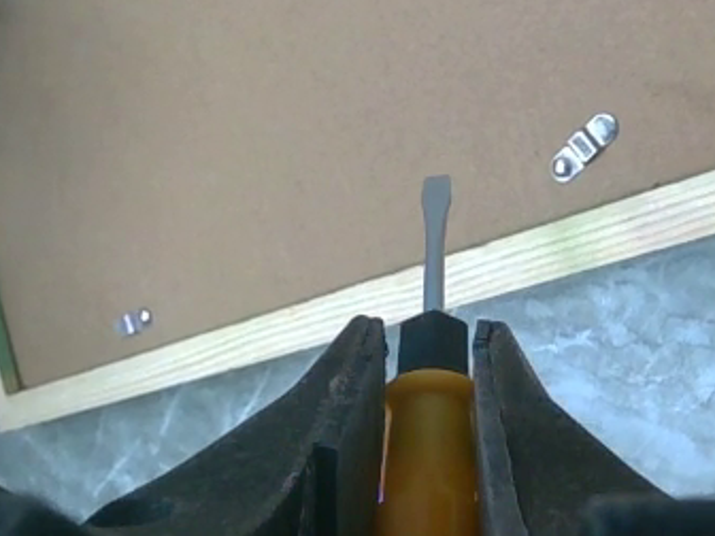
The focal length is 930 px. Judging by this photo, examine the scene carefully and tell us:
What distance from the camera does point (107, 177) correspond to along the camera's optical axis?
1.253 ft

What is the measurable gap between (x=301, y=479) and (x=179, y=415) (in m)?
0.317

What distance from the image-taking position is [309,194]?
0.313m

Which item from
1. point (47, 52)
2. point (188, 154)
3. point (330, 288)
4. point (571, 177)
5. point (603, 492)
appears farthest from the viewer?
point (47, 52)

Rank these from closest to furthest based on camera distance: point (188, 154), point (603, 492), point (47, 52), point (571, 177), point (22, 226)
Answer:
point (603, 492)
point (571, 177)
point (188, 154)
point (47, 52)
point (22, 226)

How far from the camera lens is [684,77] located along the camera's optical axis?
225mm

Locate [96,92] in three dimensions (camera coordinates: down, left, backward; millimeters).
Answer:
(-70, 102, -378)

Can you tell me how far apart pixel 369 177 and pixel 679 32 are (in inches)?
4.31

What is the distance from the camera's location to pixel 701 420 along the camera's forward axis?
0.800ft

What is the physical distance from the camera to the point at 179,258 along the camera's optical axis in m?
0.361

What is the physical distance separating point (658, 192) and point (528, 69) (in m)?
0.051

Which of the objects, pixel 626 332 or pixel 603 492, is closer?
pixel 603 492

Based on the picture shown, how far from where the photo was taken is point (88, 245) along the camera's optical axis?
0.397m

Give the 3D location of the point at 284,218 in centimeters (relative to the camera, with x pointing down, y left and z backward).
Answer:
(-1.7, 2.4, -32.2)

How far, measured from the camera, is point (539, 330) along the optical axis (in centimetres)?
27.3

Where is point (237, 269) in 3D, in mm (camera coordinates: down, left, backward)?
(0, 42, -340)

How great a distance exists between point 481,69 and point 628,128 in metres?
0.049

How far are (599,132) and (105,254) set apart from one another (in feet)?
0.740

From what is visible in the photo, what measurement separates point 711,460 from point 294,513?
0.658 ft

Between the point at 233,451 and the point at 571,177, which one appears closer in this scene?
the point at 233,451

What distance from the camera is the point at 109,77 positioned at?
14.62 inches

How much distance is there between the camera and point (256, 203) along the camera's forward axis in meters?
0.330

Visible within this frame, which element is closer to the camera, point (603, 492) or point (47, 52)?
point (603, 492)
